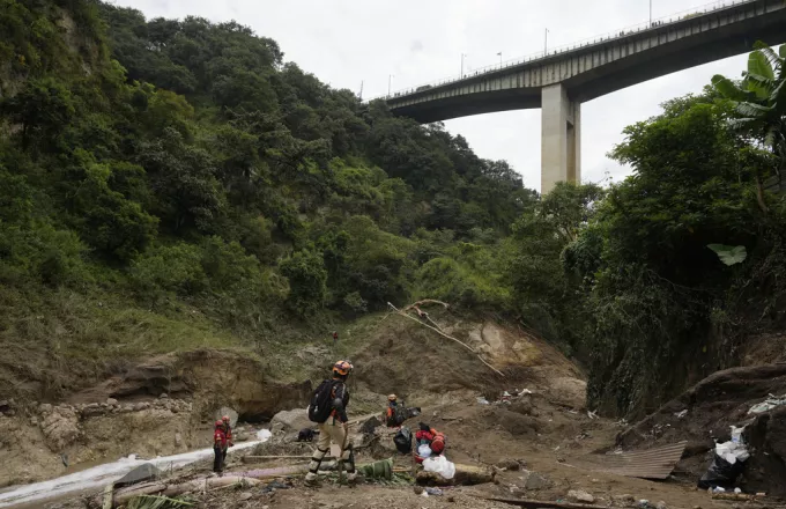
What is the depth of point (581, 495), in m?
6.92
